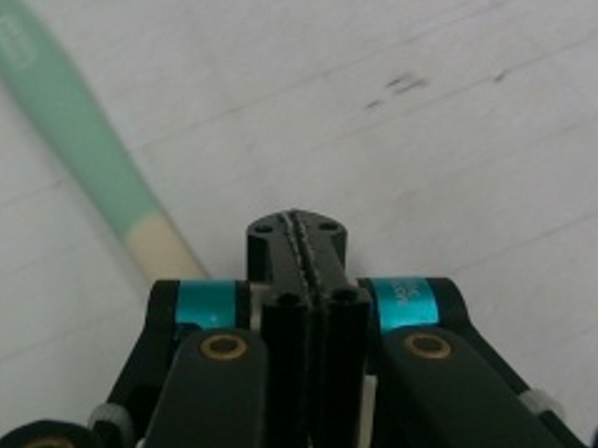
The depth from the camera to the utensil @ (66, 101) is 138 millimeters.
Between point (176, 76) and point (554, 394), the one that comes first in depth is point (554, 394).
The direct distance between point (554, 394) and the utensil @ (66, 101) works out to 128 millimeters.
